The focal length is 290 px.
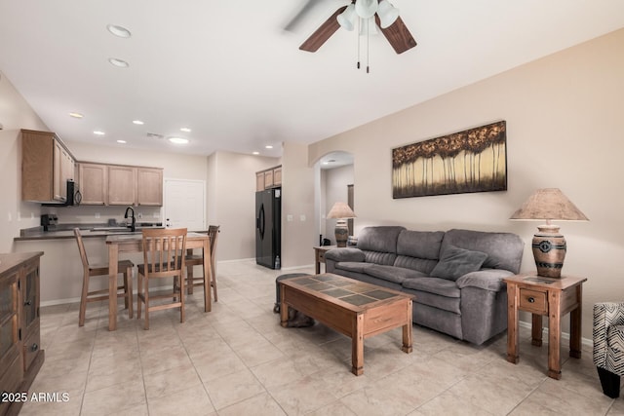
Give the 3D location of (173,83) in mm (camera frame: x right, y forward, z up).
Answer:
(-1645, 3477, 1478)

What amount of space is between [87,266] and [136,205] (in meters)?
3.72

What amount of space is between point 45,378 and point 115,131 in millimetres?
4579

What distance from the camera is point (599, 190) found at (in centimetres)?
261

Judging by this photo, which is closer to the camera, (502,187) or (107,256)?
(502,187)

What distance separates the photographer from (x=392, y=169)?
4.50 metres

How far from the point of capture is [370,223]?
491 centimetres

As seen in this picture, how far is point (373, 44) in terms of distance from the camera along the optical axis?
2.66m

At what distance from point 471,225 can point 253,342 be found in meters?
2.78

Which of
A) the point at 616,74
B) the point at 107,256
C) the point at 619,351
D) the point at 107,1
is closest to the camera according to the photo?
the point at 619,351

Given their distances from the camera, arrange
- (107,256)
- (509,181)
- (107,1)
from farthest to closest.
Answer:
(107,256)
(509,181)
(107,1)

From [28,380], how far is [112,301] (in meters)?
1.10

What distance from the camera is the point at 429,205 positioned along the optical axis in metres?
3.98

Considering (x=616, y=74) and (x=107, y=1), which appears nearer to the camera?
(x=107, y=1)

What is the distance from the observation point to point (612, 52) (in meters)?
2.54

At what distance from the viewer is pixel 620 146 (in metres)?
2.50

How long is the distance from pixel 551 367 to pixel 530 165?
191cm

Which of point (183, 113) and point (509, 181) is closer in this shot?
point (509, 181)

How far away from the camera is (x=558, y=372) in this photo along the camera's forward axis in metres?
2.10

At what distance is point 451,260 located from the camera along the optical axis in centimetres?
301

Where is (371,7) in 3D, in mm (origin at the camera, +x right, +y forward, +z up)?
(372, 1823, 1247)

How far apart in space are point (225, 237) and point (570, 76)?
6.53 meters

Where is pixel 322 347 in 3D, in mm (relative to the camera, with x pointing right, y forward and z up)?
(89, 2561, -1216)
